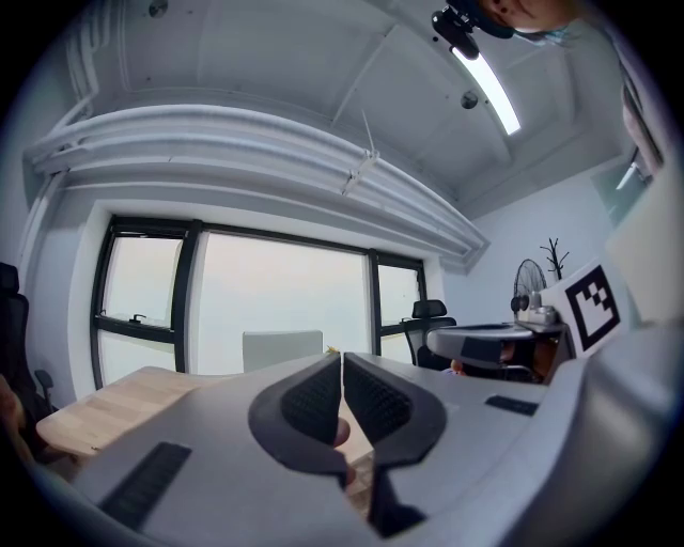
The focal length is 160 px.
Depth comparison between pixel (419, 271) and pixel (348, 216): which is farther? Pixel (419, 271).
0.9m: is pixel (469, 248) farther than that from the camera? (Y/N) Y.
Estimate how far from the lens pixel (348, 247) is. ~1.69m.
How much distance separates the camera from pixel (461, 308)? ~2.13m.
